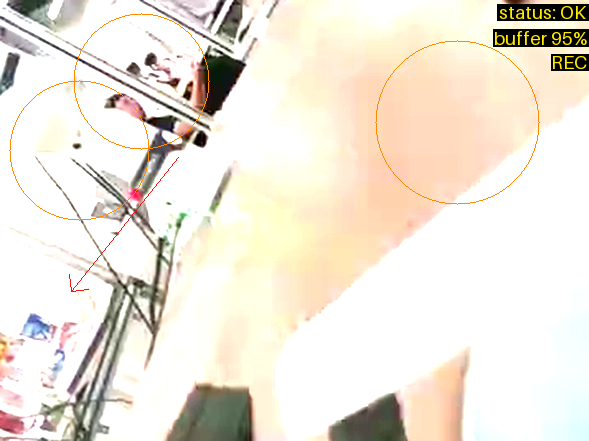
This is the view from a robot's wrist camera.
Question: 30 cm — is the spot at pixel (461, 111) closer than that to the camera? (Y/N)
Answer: N.

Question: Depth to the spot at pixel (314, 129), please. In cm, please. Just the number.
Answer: 78.0

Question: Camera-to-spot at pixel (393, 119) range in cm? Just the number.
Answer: 54.6

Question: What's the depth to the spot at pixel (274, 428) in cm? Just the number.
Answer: 47.5

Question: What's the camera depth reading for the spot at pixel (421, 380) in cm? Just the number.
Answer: 33.1

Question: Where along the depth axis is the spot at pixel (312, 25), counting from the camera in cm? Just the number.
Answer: 112.5

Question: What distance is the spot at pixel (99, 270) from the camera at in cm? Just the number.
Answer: 213.0

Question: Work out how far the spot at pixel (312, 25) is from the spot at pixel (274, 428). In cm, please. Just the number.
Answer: 82.1

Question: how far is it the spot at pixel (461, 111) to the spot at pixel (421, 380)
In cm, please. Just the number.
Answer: 19.4

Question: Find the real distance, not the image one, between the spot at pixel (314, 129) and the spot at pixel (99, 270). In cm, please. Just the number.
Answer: 152.6

